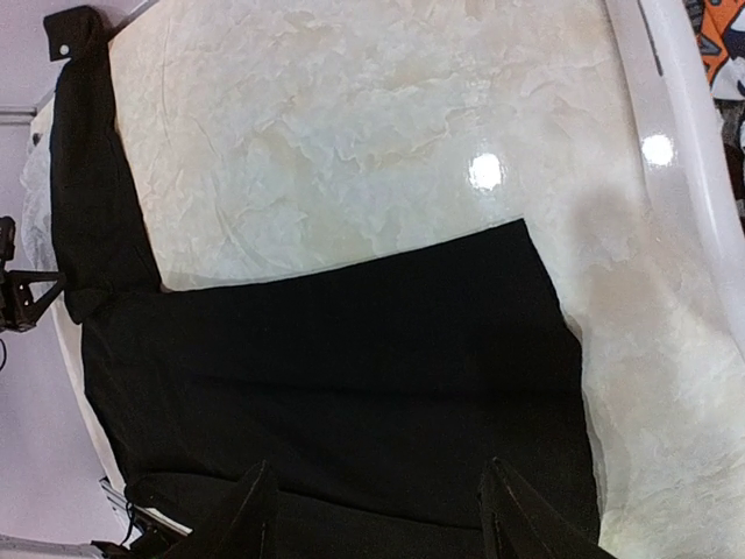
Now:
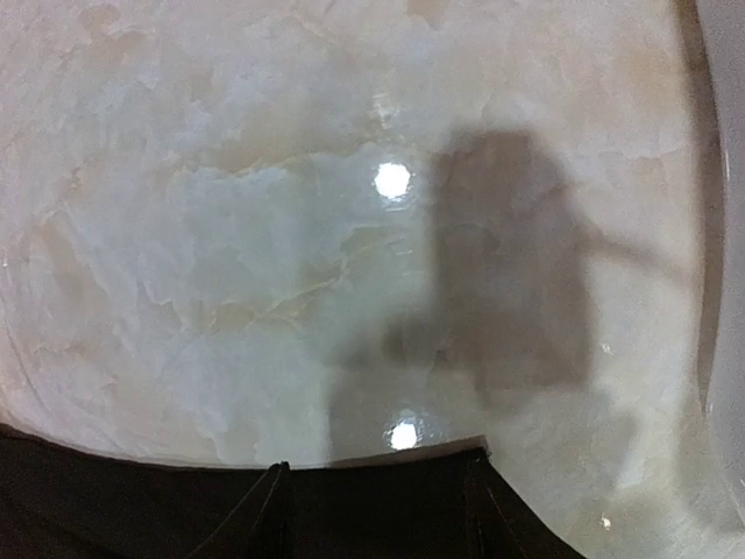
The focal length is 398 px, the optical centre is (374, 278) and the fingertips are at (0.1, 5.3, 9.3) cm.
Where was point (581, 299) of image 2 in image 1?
[561, 135]
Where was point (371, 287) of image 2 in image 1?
[460, 135]
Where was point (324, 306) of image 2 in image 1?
[437, 147]
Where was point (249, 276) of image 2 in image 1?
[400, 137]
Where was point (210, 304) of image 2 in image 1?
[378, 155]
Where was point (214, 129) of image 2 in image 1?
[380, 71]
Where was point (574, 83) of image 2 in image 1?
[545, 37]
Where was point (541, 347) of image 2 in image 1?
[546, 159]
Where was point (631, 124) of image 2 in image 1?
[576, 52]
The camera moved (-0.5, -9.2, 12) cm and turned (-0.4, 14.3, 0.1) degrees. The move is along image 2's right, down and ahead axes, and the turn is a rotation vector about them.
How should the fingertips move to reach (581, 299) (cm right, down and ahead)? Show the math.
In image 1: (561, 135)
Lens distortion: too large to triangulate
Depth by eye ≈ 10.7 cm
Right of the camera ≈ 6.1 cm
Down from the camera ≈ 0.6 cm
From the fingertips = (right, down, depth) - fingertips = (6.1, 0.6, 10.7) - (0.1, 5.3, 9.3) = (6.0, -4.7, 1.4) cm
Between the fingers? no
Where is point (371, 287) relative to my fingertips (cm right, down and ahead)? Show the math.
In image 1: (460, 135)
Lens distortion: too large to triangulate
Depth by eye ≈ 11.6 cm
Right of the camera = (x - centre x) * depth / focal length = (371 - 374) * 11.6 / 398 = -0.1 cm
Down from the camera = (y - centre y) * depth / focal length = (287 - 278) * 11.6 / 398 = 0.3 cm
From the fingertips = (right, down, depth) - fingertips = (-0.1, 0.3, 11.6) - (0.1, 5.3, 9.3) = (-0.2, -5.0, 2.3) cm
Between the fingers? no
